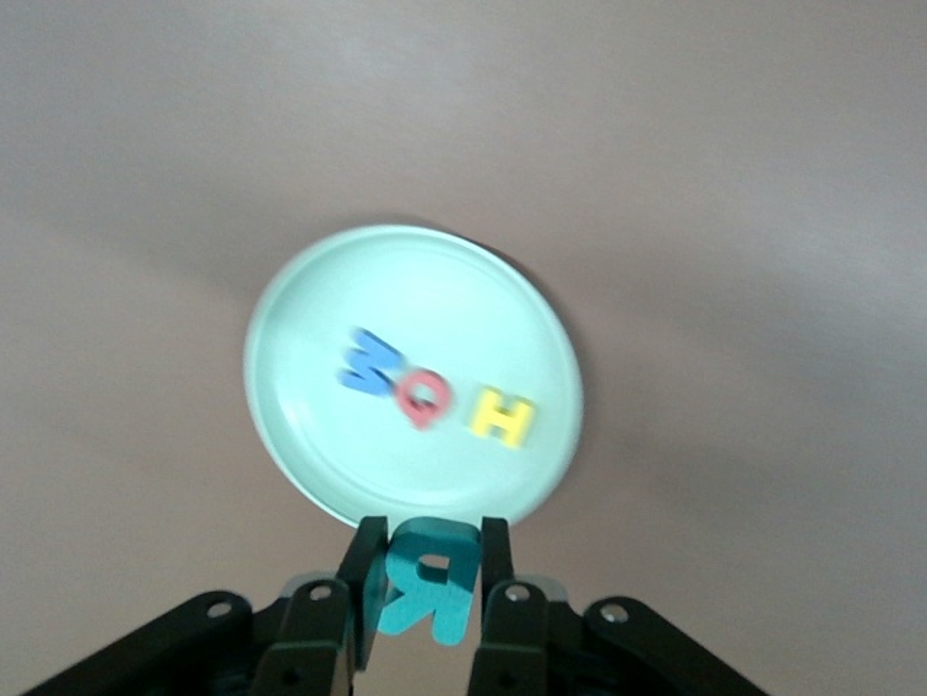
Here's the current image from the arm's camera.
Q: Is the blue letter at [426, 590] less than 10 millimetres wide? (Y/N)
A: N
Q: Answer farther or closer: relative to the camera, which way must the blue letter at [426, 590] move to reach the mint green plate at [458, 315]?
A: farther
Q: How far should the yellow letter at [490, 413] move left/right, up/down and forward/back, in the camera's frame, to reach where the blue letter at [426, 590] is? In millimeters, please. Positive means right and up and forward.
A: [-25, -27, -192]
